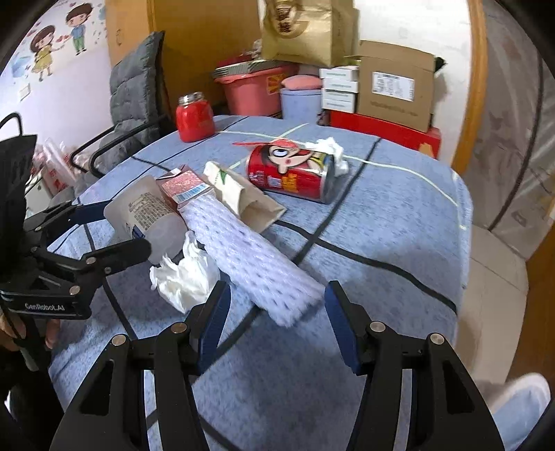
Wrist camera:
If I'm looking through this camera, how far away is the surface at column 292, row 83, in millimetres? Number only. 669
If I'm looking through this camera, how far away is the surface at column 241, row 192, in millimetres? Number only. 163
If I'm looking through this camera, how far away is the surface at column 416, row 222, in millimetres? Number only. 183
